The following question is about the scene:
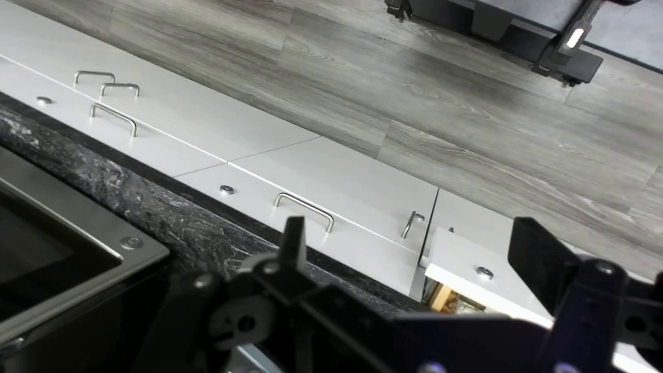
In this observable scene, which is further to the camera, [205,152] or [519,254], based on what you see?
[205,152]

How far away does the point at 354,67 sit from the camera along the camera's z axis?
1.345 meters

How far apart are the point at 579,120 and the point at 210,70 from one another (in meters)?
1.334

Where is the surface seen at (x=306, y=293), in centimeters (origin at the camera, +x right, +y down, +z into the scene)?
(-0.7, 2.7, 9.8)

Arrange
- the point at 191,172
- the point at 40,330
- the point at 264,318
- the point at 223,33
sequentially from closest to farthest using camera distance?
1. the point at 264,318
2. the point at 40,330
3. the point at 191,172
4. the point at 223,33

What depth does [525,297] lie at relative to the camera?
20.30 inches

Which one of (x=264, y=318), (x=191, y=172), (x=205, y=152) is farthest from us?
(x=205, y=152)

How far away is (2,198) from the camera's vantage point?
0.556 m

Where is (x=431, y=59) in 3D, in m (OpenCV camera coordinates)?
(0.323, -0.425, 1.263)

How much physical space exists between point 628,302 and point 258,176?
2.293 feet

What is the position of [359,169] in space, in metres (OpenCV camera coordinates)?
(0.074, -0.055, 1.115)

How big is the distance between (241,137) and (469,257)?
650mm

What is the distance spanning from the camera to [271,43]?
1.423 metres

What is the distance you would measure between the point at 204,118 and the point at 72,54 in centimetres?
55.2

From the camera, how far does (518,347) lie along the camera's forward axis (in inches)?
3.39

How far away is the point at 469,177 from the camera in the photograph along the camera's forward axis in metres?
1.305

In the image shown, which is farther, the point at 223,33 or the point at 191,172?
the point at 223,33

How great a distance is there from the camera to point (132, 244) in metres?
0.533

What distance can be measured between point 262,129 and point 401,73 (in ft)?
1.720

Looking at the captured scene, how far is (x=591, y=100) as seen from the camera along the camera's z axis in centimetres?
115.3

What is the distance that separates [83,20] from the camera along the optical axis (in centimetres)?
167.7

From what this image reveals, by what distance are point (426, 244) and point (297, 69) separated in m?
0.924

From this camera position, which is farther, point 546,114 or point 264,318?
point 546,114
